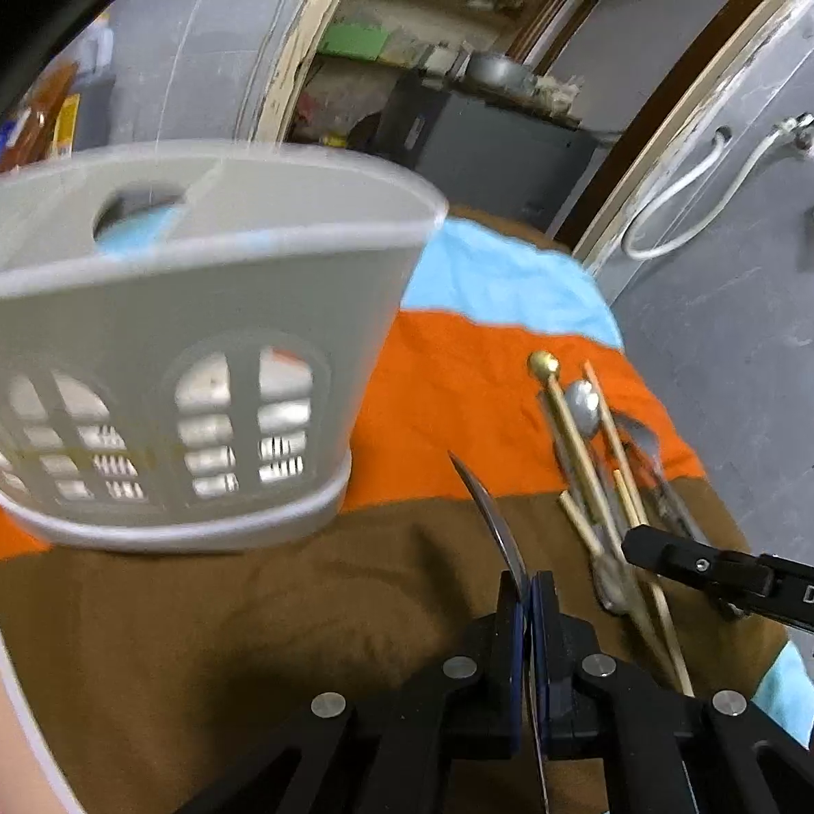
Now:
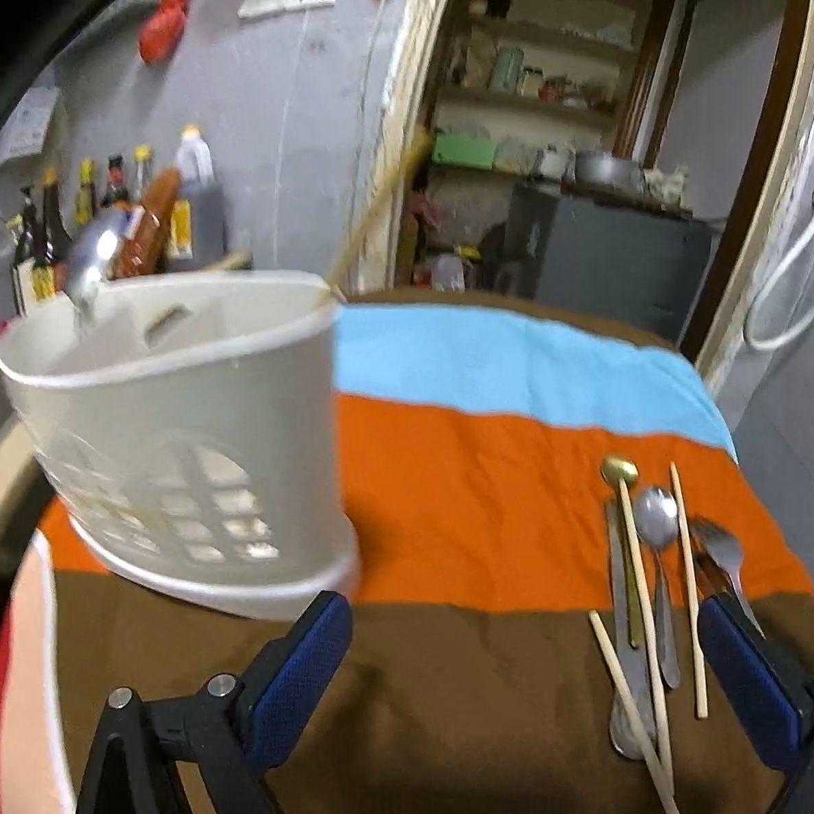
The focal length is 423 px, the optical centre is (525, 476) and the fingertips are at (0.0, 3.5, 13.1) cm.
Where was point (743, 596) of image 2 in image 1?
[665, 480]
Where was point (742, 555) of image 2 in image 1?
[658, 444]
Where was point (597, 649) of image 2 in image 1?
[570, 525]
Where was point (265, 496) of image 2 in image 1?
[321, 404]
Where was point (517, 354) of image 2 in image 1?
[438, 251]
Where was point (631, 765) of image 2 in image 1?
[619, 620]
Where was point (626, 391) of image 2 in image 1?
[536, 292]
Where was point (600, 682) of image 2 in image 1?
[579, 554]
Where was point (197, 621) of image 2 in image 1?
[179, 575]
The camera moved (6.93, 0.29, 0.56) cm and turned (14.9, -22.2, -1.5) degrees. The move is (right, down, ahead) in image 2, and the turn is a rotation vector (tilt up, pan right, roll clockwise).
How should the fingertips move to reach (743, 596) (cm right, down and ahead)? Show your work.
Same point in image 1: (665, 480)
Lens distortion: too large to triangulate
Depth: about 20.9 cm
Right of the camera: about 12.3 cm
Down from the camera: about 6.8 cm
Offset = (right, down, depth) - fingertips = (12.3, 6.8, 20.9) - (0.0, 3.5, 13.1) = (12.3, 3.3, 7.8) cm
Between the fingers? no
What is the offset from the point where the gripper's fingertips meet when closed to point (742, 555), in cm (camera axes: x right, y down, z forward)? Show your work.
Same point in image 1: (658, 444)
Lens distortion: too large to triangulate
Depth: about 22.3 cm
Right of the camera: about 12.8 cm
Down from the camera: about 4.7 cm
Offset = (right, down, depth) - fingertips = (12.8, 4.7, 22.3) - (0.0, 3.5, 13.1) = (12.8, 1.2, 9.2) cm
Between the fingers? no
